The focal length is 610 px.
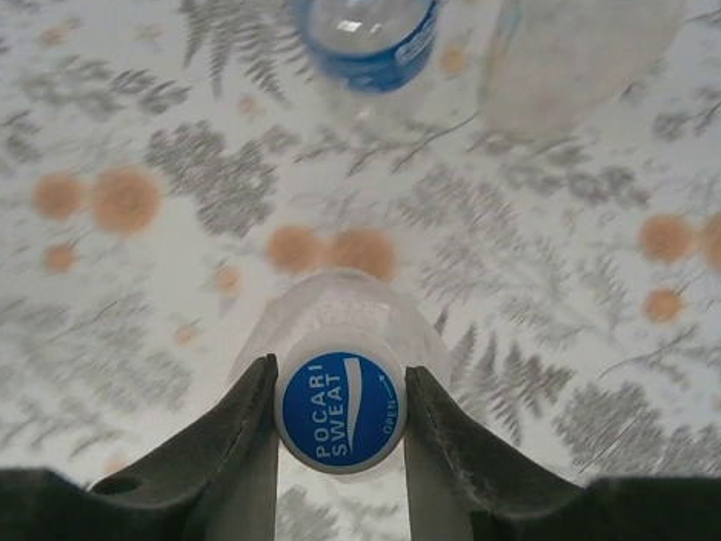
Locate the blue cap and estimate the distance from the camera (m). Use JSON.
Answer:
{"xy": [338, 411], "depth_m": 0.124}

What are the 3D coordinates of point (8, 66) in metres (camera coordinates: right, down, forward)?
(-0.217, -0.125, 0.372)

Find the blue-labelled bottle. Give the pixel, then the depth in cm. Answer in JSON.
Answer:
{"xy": [363, 8], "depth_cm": 23.1}

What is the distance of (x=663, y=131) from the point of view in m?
0.355

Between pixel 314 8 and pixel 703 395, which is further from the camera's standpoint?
pixel 703 395

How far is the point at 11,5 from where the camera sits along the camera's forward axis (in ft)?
1.229

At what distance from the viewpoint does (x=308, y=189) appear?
0.360 meters

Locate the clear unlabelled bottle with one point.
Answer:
(318,308)

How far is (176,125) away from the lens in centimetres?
36.6

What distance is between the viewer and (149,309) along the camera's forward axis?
358mm

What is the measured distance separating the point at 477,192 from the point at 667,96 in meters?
0.124

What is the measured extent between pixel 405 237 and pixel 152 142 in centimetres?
16.2

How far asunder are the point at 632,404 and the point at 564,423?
0.131ft

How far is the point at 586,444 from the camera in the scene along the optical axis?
1.127ft

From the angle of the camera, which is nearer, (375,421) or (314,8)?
(375,421)

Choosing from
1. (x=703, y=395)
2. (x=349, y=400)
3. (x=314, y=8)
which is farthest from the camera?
(x=703, y=395)

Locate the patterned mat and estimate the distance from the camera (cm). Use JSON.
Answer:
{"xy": [43, 99], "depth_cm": 37.0}

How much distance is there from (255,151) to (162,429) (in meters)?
0.175

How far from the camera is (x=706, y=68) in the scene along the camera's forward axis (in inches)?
14.04

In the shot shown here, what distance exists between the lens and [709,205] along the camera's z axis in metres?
0.351

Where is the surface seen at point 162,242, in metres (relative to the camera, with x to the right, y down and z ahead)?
(-0.119, -0.017, 0.361)

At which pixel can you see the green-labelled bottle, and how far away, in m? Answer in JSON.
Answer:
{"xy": [594, 31], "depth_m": 0.235}
